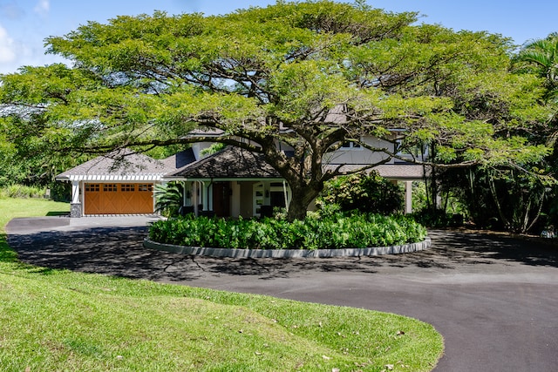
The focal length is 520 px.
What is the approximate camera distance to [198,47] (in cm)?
1394

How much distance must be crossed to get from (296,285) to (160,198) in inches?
804

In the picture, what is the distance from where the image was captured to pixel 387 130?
14469 millimetres

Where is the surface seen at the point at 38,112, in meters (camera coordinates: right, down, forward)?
(-6.52, -1.99, 14.18)

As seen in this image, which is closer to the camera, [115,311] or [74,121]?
[115,311]

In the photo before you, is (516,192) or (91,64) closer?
(91,64)

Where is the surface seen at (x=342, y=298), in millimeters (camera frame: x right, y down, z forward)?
(1195, 2127, 9875)

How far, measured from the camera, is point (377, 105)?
13516 mm

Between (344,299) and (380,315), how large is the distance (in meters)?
1.44

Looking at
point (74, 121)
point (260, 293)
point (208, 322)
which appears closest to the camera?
point (208, 322)

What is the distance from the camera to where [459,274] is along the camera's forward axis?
12586 mm

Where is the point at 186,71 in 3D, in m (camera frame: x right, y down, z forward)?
(-2.77, -3.41, 15.58)

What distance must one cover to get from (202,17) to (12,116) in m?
5.89

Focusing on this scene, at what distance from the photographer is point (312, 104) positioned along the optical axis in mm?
13828

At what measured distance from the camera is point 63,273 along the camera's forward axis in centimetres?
1187

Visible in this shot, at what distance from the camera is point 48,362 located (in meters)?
4.90

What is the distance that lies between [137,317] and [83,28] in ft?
38.1

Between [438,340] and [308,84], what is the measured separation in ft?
25.6

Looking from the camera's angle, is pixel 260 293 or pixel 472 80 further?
pixel 472 80

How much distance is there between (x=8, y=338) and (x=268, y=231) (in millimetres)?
10538

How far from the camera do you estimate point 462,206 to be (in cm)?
2811

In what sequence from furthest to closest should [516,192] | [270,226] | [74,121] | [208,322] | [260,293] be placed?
[516,192]
[270,226]
[74,121]
[260,293]
[208,322]

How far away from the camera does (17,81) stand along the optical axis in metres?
13.2
